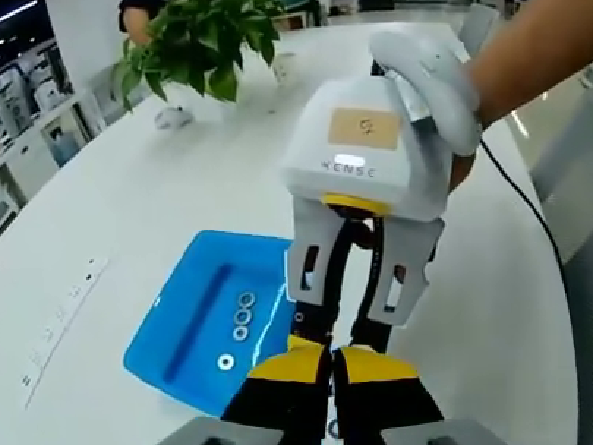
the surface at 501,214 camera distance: 12.2 inches
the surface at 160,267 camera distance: 14.6 inches
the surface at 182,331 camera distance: 11.2 inches
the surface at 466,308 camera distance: 9.6 inches
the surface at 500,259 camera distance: 10.6 inches
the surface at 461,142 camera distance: 3.9 inches
